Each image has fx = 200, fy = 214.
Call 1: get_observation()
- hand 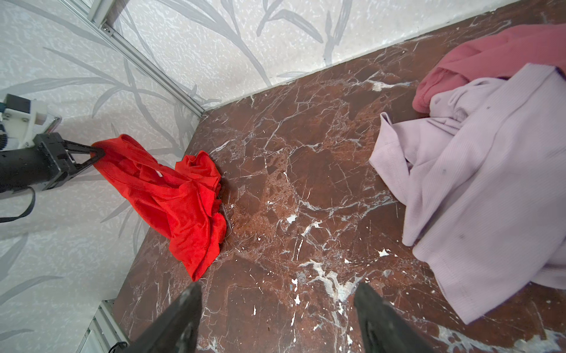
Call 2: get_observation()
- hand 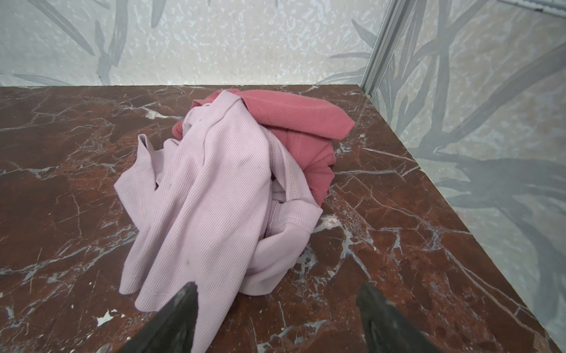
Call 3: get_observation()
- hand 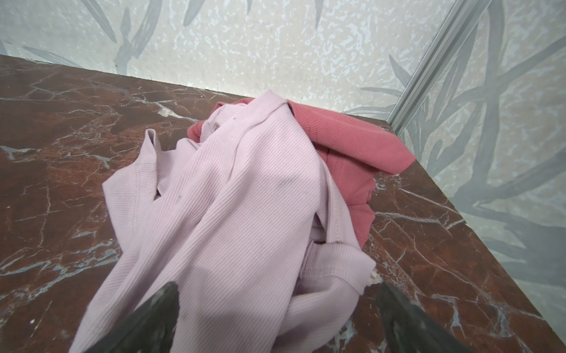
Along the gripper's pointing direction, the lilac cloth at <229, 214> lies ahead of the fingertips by 3.6 centimetres.
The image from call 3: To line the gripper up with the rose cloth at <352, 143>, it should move 6.8 centimetres to the right and 3.5 centimetres up.
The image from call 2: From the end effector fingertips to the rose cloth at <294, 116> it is 16.2 centimetres.
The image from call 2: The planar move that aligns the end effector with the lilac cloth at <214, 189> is 5.1 centimetres to the left and 0.1 centimetres up.
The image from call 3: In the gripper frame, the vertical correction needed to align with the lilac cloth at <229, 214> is 1.5 centimetres up.
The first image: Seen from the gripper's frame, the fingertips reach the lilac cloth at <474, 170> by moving 19.5 centimetres to the right, 0.7 centimetres up and 11.0 centimetres forward.
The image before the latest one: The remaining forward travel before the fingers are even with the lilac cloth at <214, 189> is 9.0 centimetres.
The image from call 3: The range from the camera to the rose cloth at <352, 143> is 17.1 centimetres.
